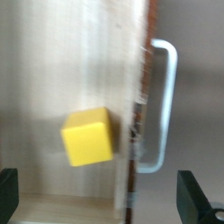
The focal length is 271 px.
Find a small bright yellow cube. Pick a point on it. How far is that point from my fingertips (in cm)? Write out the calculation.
Where the fingertips would meet: pixel (98, 176), depth: about 16.4 cm
Small bright yellow cube: pixel (89, 136), depth: about 30.8 cm
Ahead = object depth - fingertip depth = 30.8 - 16.4 = 14.4 cm
Right of the fingertips: about -1.9 cm
Down from the fingertips: about 0.9 cm
Straight-line distance = sqrt(ahead^2 + right^2 + down^2) = sqrt(14.4^2 + (-1.9)^2 + 0.9^2) = 14.6 cm
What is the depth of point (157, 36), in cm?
44.1
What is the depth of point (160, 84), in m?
0.46
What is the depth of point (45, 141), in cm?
36.3
